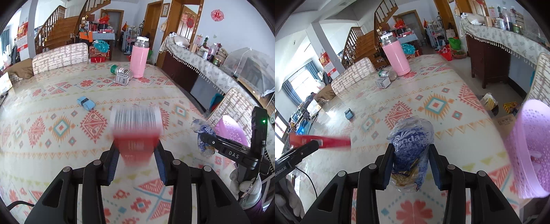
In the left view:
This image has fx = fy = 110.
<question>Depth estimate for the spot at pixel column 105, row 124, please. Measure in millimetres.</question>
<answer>Approximately 257 mm.</answer>
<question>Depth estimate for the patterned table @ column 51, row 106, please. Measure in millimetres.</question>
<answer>Approximately 261 mm.</answer>
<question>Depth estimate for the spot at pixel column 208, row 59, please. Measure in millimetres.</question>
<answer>Approximately 882 mm.</answer>
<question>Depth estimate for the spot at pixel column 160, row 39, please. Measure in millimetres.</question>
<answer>Approximately 2220 mm.</answer>
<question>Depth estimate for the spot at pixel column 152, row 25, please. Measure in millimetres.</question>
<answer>Approximately 2646 mm.</answer>
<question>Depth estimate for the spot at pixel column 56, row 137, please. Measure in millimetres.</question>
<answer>Approximately 201 mm.</answer>
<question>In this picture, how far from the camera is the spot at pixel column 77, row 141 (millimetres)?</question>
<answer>Approximately 209 mm.</answer>
